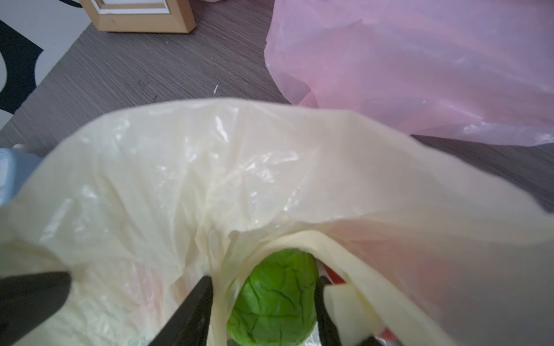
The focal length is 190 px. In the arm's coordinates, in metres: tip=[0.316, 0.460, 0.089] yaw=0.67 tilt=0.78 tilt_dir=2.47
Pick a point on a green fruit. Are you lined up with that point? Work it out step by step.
Green fruit: at (272, 319)
Where the gripper would land if it went straight down: (270, 284)
Error right in the picture: about 0.001 m
Error up in the picture: about -0.013 m
Picture right, in the arm's axes = (cos(yaw), sin(yaw)) = (cos(0.67), sin(0.67)) = (0.784, 0.621)
Picture up, in the arm's axes = (-sin(yaw), cos(yaw)) = (-0.621, 0.784)
Move = error right * picture right + error up * picture up = 0.001 * (0.784, 0.621) + (-0.013) * (-0.621, 0.784) = (0.009, -0.010) m
Target = tip + move = (0.316, 0.460) + (0.009, -0.010) = (0.325, 0.450) m
Distance to move = sqrt(0.009^2 + (-0.010)^2) = 0.013 m
Lined up (within 0.02 m)? 0.013 < 0.02, so yes
